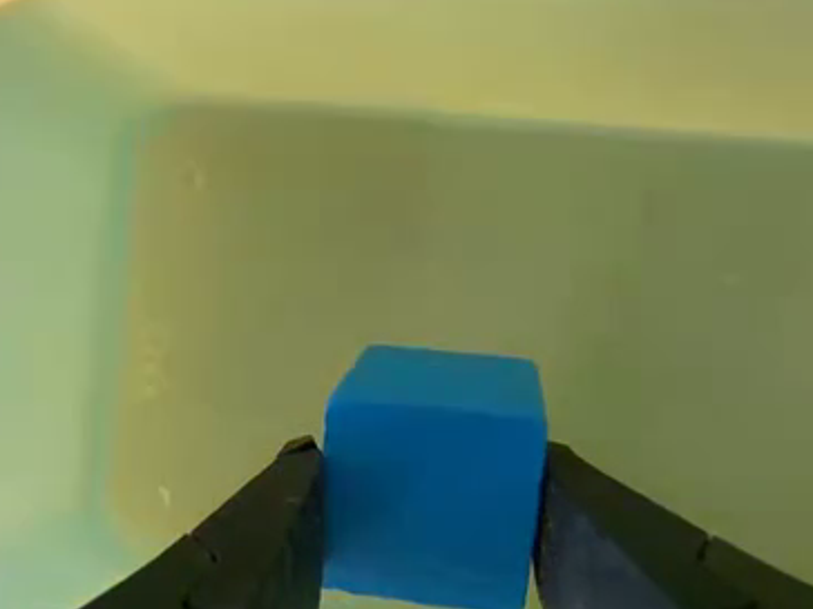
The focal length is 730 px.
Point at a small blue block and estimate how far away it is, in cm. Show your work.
Location: (436, 427)
Opposite edges: (325, 466), (538, 489)
Apparent size = sqrt((538 - 325)^2 + (489 - 466)^2) = 214 px
True size ≈ 2.7 cm
Distance from the camera = focal length * true size / apparent size = 730 * 2.7 / 214 = 9.2 cm
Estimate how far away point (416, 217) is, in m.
0.152
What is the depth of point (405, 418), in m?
0.092
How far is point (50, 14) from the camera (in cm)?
11.5
